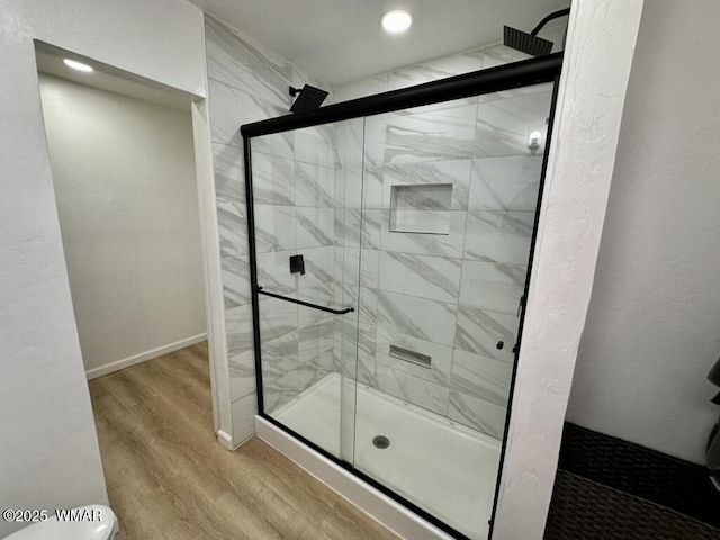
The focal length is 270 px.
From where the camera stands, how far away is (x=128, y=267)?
7.99 ft

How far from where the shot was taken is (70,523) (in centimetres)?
95

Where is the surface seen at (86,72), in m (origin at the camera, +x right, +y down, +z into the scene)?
(-1.85, -1.34, 1.86)

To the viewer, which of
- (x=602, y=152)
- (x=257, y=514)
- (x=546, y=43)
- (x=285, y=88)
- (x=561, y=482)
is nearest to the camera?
(x=602, y=152)

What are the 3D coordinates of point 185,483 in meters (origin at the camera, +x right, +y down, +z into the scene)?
(-0.94, 1.15, 1.48)

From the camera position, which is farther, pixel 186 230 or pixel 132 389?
pixel 186 230

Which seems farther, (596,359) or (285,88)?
(285,88)

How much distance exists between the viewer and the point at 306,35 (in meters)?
1.43

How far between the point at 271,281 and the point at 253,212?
0.45 meters

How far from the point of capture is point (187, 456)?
164 cm

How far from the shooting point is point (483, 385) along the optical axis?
1711 mm

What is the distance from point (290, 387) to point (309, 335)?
15.3 inches

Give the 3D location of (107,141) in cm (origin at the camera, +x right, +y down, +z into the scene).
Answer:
(-203, -104, 221)

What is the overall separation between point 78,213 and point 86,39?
5.68 ft

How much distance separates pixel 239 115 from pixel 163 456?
2.01 meters

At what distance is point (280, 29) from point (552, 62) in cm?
131

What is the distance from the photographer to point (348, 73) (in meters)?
1.81

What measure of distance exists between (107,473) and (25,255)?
134 centimetres

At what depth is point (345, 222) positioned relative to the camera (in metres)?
2.01

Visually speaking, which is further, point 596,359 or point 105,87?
point 105,87

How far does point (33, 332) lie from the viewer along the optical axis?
942mm

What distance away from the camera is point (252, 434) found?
1.81 m

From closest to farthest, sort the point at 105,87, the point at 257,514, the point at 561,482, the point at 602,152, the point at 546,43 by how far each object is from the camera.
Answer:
the point at 602,152 → the point at 561,482 → the point at 546,43 → the point at 257,514 → the point at 105,87
